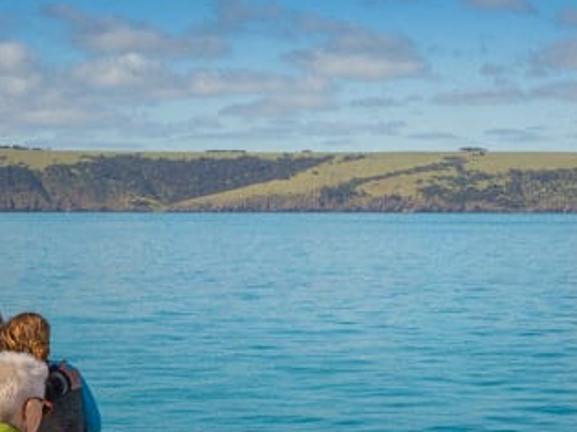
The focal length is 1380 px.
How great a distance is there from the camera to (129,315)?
54.5 metres

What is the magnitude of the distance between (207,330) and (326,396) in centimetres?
1680

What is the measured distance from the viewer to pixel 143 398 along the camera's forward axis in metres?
32.4

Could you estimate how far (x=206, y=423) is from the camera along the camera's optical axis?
2860 cm

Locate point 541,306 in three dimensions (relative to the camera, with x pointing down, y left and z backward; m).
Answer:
(4.07, -11.34, -61.37)

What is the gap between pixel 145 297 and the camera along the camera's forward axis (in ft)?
210

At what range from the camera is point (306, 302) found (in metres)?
63.2

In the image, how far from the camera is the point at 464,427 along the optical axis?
2822 cm

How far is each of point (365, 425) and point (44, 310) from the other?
30672 millimetres

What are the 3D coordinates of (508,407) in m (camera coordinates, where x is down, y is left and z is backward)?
(4.38, -5.03, -31.19)

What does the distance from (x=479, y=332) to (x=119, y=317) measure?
14083 millimetres

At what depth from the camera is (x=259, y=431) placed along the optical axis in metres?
27.4

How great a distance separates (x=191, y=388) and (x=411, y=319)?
21061 millimetres

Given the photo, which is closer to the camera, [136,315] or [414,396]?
[414,396]

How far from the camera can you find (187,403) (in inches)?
1255

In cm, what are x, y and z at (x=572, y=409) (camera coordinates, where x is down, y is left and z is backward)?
(430, -632, -3032)

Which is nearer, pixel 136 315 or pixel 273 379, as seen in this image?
pixel 273 379

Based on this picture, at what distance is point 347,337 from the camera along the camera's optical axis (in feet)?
157

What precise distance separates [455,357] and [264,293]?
27361mm

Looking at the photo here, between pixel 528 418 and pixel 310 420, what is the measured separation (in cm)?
471
